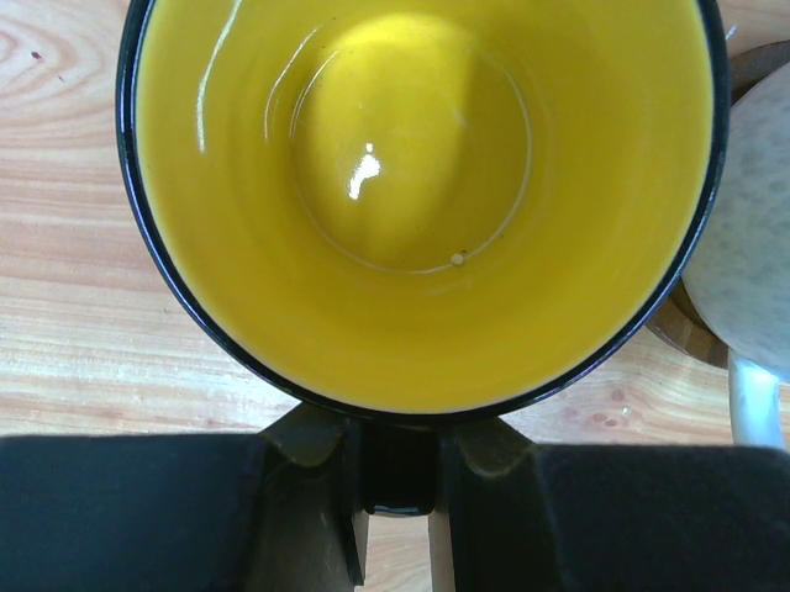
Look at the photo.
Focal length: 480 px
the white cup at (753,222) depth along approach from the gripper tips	5 mm
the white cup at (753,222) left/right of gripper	right
